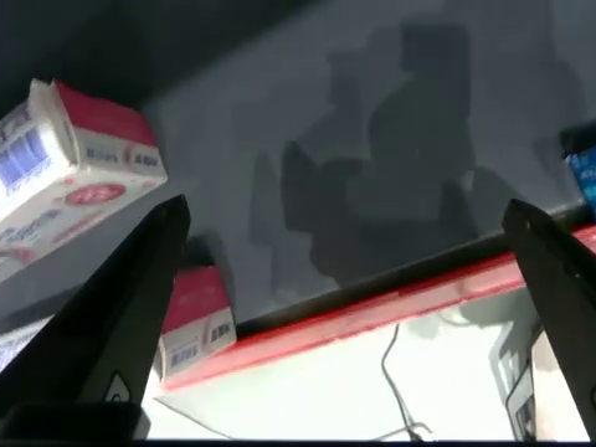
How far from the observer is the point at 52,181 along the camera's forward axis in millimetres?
186

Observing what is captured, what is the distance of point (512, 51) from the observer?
16.6 cm

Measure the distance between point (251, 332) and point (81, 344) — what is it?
0.14m

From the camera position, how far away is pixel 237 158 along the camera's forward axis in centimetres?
21.5

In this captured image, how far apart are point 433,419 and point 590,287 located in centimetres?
104.8

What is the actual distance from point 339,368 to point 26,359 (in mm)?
1048

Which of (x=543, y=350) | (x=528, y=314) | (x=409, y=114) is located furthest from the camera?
(x=528, y=314)

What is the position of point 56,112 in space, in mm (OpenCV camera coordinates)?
(-106, -49, 185)

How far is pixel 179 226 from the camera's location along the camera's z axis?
13.1cm

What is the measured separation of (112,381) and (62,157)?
13.0cm

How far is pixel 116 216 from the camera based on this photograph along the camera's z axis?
0.24m

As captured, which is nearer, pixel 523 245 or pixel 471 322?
pixel 523 245

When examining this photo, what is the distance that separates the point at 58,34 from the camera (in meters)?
0.26

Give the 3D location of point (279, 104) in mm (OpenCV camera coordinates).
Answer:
(-9, -59, 206)

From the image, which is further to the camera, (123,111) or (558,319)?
(123,111)

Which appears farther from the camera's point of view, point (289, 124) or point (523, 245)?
point (289, 124)

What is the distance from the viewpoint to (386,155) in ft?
0.61

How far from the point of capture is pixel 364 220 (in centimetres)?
18.9

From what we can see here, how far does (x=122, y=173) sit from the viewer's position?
0.20 m

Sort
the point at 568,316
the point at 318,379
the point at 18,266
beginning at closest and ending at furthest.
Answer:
the point at 568,316 < the point at 18,266 < the point at 318,379

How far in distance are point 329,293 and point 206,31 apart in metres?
0.15

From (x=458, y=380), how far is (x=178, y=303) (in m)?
0.94

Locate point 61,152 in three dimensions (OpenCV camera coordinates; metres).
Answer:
(-0.102, -0.031, 0.181)
